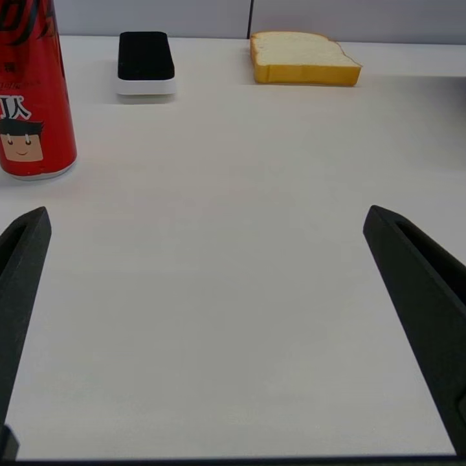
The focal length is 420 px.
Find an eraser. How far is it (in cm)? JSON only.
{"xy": [145, 61], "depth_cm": 47.1}
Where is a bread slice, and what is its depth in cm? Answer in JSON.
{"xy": [298, 57], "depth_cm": 48.0}
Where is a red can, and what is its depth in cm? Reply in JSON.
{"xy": [23, 90], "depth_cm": 27.2}
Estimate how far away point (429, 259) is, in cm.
10.3
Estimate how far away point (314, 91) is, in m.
0.463
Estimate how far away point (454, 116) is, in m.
0.425
